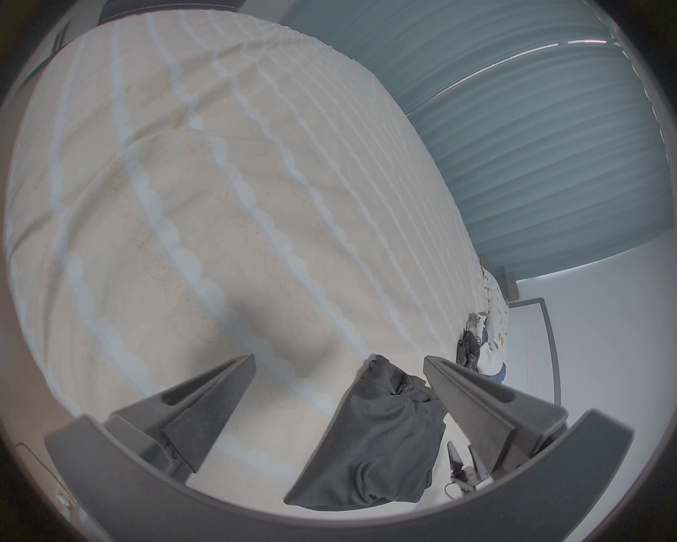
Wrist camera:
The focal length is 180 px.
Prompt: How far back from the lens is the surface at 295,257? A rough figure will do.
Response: 18 cm

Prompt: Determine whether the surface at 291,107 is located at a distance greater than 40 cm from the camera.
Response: nope

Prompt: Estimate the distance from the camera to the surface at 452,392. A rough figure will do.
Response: 6 cm

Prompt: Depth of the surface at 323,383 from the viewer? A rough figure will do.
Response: 16 cm

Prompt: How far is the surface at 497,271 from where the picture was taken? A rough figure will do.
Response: 139 cm

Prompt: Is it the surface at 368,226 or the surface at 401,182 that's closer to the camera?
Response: the surface at 368,226

